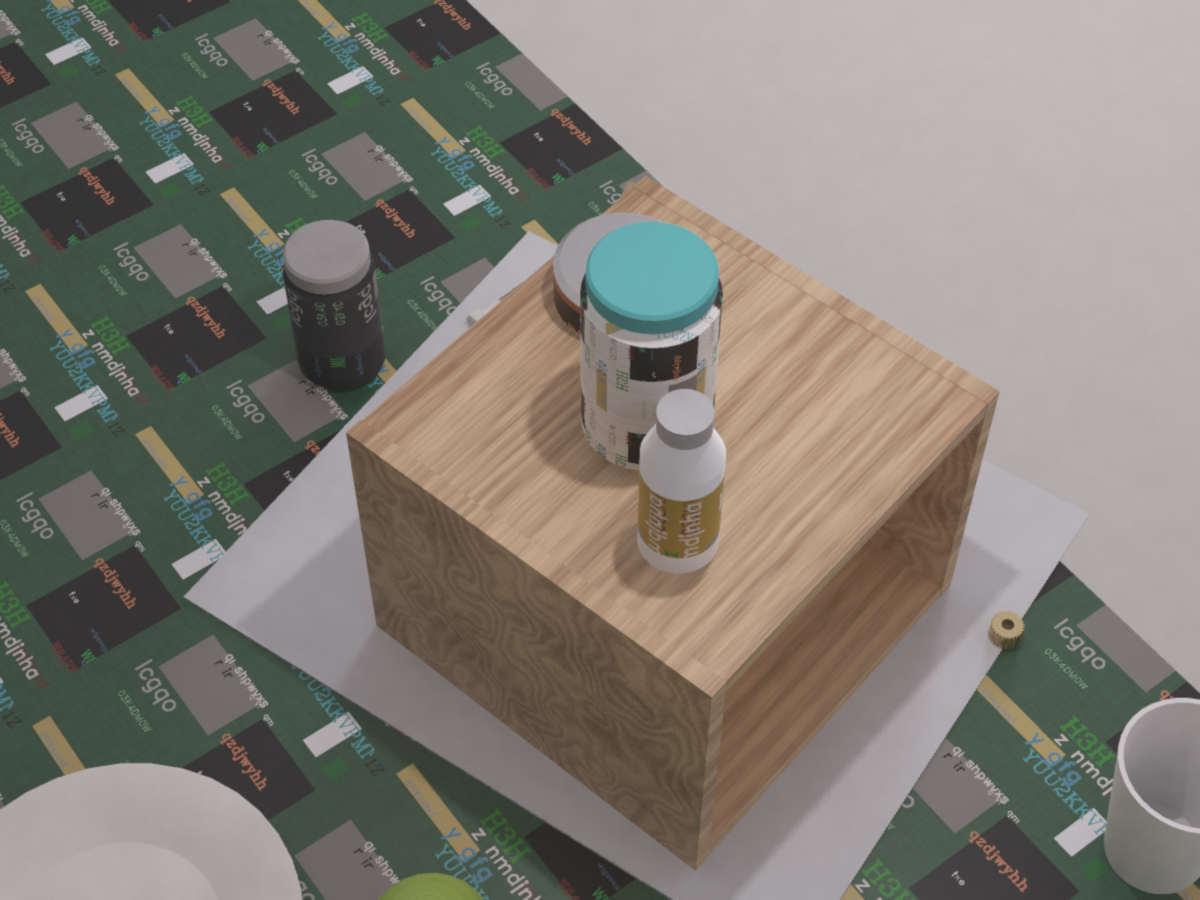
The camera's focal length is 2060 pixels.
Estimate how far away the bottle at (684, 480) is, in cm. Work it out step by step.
Actual span ≈ 4.4 cm
Opposite edges: (639, 479), (723, 482)
Span in the image = √((723 - 639)² + (482 - 479)²) = 84 px
Depth = focal length · actual span / span in the image = 2060 · 4.4 / 84 = 107.9 cm
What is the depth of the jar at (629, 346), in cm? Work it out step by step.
Actual span ≈ 7.5 cm
Opposite edges: (580, 346), (718, 346)
Span in the image = 718 - 580 = 138 px
Depth = focal length · actual span / span in the image = 2060 · 7.5 / 138 = 112.0 cm
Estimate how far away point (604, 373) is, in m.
1.12
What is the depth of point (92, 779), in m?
1.28
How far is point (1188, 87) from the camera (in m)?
2.68
